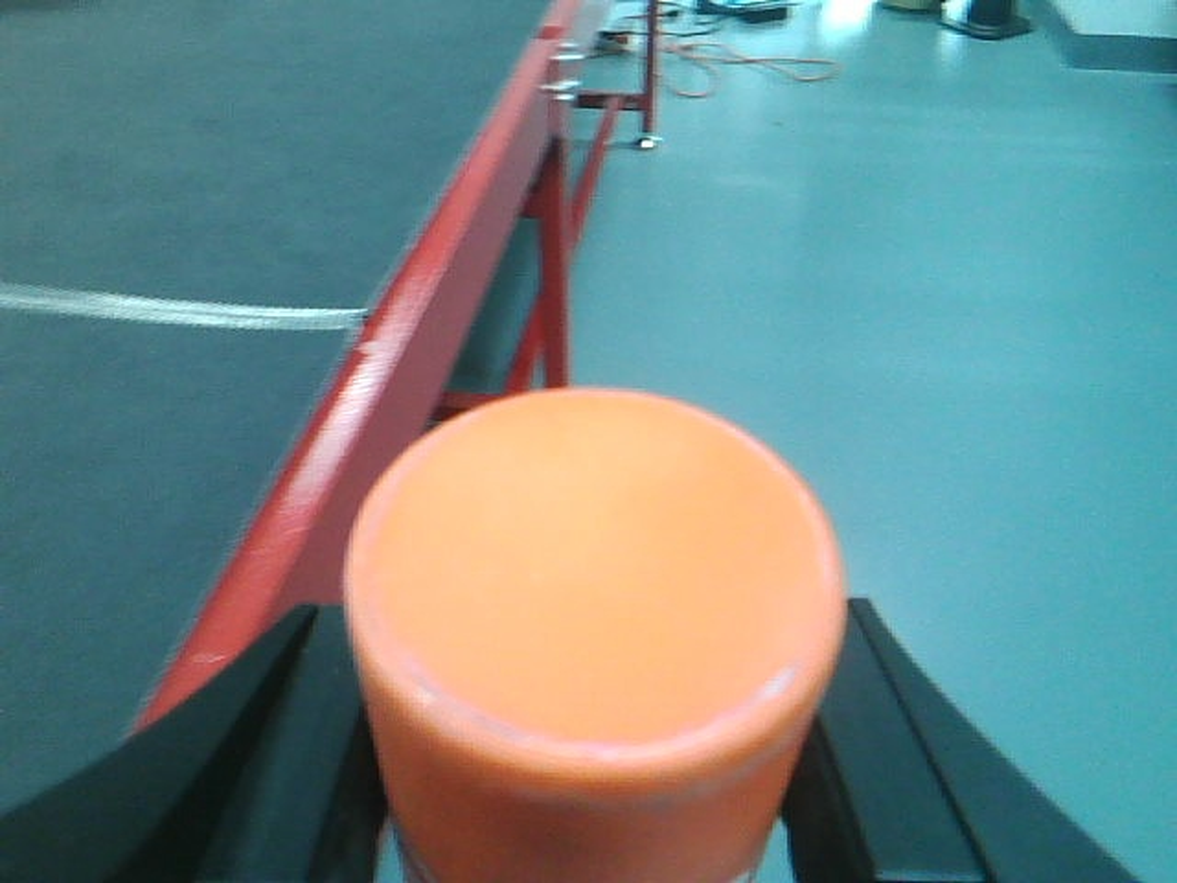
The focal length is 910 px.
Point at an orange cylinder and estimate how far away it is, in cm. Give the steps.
Pixel: (593, 573)
Endpoints: (350, 635), (841, 635)
Span in pixels = 841 - 350 = 491 px
Physical span ≈ 4.5 cm
Distance = focal length * physical span / span in pixels = 910 * 4.5 / 491 = 8.3 cm
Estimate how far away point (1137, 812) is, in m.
1.121
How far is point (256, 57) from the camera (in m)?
1.093
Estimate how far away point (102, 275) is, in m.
0.738
